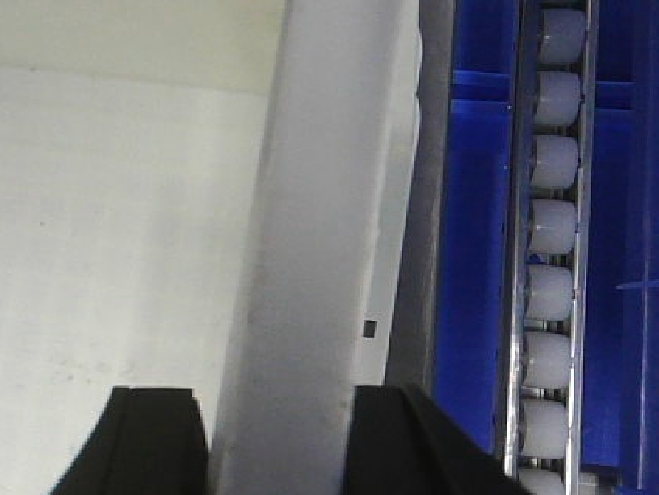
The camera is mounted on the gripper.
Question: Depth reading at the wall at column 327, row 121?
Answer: around 10.3 cm

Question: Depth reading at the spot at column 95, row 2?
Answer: around 26.8 cm

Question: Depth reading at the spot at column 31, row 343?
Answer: around 32.3 cm

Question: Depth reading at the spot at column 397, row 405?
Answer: around 10.9 cm

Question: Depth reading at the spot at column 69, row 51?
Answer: around 30.8 cm

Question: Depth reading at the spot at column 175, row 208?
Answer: around 32.8 cm

